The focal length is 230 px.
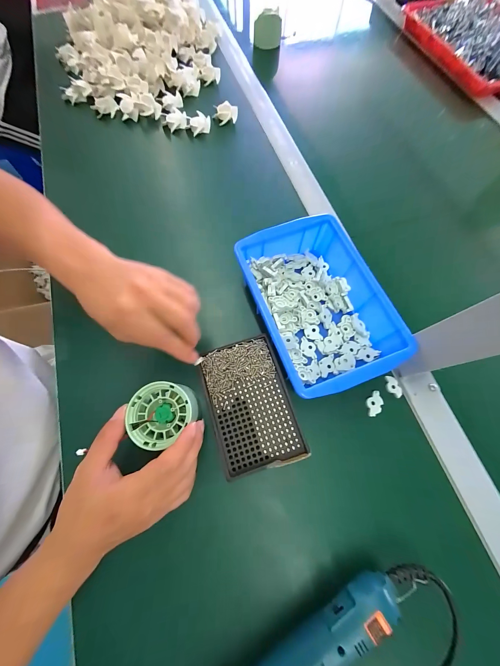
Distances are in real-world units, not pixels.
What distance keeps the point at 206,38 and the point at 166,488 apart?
0.858m

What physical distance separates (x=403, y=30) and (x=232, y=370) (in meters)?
0.872

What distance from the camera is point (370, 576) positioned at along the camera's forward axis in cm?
21.1

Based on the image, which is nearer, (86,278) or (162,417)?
(86,278)

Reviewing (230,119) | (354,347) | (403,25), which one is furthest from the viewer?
(403,25)

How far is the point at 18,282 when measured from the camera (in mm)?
1032

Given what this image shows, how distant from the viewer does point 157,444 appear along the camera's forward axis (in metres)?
0.227

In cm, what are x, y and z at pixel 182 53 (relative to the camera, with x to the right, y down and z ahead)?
(-15.0, -62.3, 52.2)

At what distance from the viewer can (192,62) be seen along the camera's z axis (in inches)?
20.10

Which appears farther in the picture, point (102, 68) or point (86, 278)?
point (102, 68)

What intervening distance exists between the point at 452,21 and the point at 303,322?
0.771m

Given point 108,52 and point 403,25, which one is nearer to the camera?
point 108,52

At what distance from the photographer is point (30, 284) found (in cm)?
104.6

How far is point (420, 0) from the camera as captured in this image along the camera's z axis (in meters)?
0.511

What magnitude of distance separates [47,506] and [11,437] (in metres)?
0.098

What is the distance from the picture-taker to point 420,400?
0.278 m

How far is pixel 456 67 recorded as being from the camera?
470mm

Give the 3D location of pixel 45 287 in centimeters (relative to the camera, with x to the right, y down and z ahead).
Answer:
(-92.9, -20.6, 106.5)

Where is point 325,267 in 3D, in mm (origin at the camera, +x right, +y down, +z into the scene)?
(106, -92, 330)

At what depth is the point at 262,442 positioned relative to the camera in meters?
0.254

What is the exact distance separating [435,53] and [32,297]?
1546 millimetres

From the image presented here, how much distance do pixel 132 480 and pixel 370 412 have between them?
0.835 ft

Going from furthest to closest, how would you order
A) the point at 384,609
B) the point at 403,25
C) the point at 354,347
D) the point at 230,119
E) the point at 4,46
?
the point at 4,46, the point at 403,25, the point at 230,119, the point at 354,347, the point at 384,609
